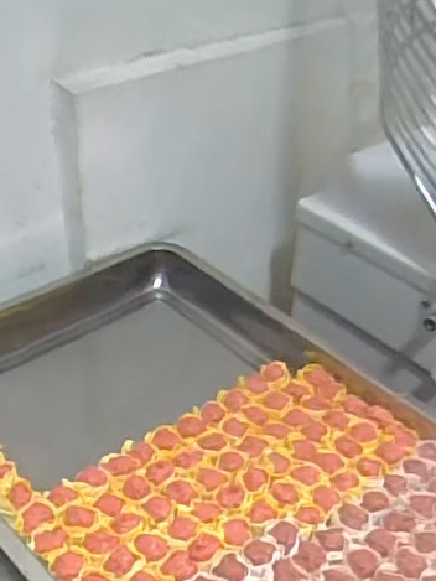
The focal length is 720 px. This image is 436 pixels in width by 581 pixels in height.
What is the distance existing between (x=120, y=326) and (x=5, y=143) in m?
0.231

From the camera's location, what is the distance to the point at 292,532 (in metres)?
0.581

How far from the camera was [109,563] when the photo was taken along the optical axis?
0.544 m

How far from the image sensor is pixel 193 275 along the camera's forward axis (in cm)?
91.3

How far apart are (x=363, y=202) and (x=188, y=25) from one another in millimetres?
346

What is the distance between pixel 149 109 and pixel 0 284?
0.259 m

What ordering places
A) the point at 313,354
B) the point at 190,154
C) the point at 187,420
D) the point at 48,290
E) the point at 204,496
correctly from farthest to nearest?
the point at 190,154
the point at 48,290
the point at 313,354
the point at 187,420
the point at 204,496

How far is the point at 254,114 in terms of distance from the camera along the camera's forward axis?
0.986 m

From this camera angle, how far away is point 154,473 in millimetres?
624

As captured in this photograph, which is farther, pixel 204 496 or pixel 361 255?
pixel 361 255

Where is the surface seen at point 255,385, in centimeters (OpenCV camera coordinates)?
(3.8, 9.7, 72.8)

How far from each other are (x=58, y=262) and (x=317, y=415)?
1.189 feet

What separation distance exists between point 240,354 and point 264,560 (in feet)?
1.061

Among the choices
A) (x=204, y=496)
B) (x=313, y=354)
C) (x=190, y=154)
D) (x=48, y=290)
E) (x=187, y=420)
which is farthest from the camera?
(x=190, y=154)

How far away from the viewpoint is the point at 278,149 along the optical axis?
1.062 metres

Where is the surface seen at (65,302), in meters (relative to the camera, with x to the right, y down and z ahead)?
(-0.183, 0.016, 0.872)

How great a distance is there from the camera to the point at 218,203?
3.511ft

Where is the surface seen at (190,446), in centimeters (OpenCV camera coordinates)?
(-2.6, 14.4, 65.6)

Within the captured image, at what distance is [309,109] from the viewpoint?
104.2 cm

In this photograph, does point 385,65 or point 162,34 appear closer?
point 385,65

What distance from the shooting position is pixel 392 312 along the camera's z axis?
90.0cm

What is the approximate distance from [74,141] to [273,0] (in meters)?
0.323

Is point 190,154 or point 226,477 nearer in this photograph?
point 226,477
